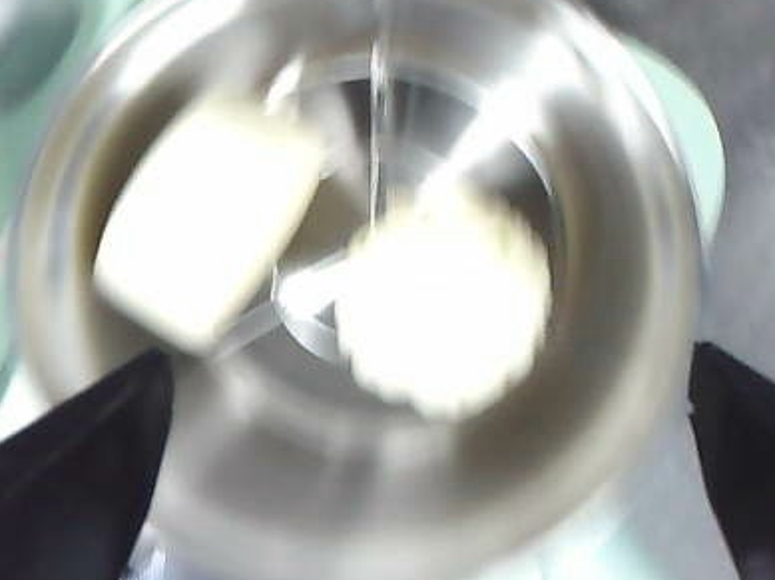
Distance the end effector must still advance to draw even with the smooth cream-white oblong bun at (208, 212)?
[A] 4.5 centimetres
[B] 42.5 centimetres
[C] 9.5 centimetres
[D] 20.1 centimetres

[C] 9.5 centimetres

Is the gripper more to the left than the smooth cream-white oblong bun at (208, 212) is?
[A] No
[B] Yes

[A] No

